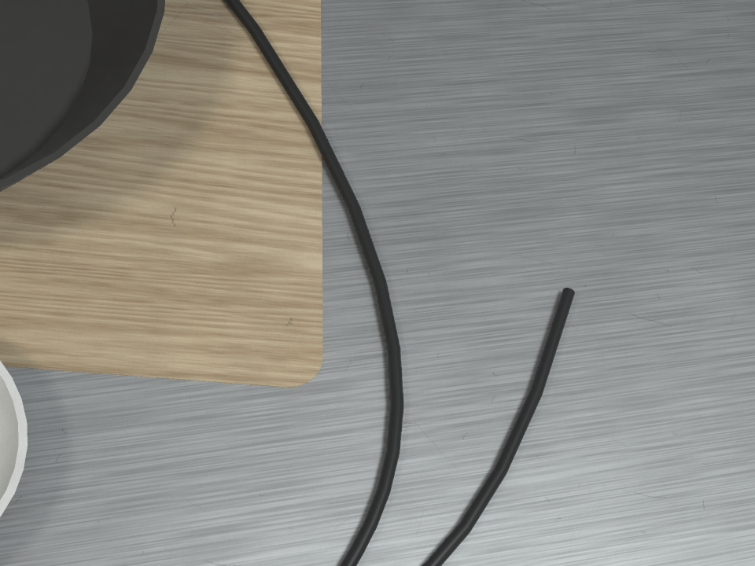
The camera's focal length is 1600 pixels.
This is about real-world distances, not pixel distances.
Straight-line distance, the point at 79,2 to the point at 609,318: 25.7 cm.
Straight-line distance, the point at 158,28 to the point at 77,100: 5.0 cm.
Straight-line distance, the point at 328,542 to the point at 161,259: 13.1 cm.
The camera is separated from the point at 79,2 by 67.2 cm.
